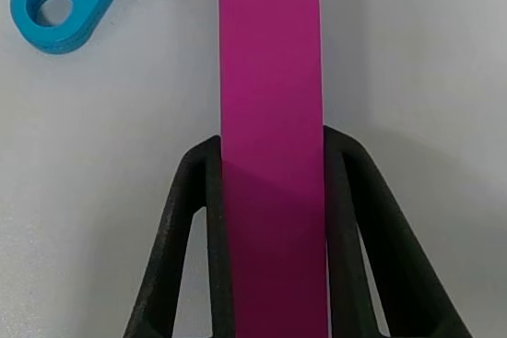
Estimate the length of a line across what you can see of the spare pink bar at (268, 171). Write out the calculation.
Real size ≈ 2.0 cm
Edges: (221, 173), (323, 169)
Size in the image = √((323 − 221)² + (173 − 169)²) = 102 px
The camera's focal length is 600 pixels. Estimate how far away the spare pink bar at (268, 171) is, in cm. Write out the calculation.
Depth = focal length × real size / size in the image = 600 × 2.0 / 102 = 11.8 cm
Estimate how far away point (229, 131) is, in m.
0.117
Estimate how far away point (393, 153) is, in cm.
12.8
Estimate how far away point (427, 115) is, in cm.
12.8
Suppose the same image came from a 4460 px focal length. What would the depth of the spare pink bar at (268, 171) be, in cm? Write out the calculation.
Depth = focal length × real size / size in the image = 4460 × 2.0 / 102 = 87.5 cm
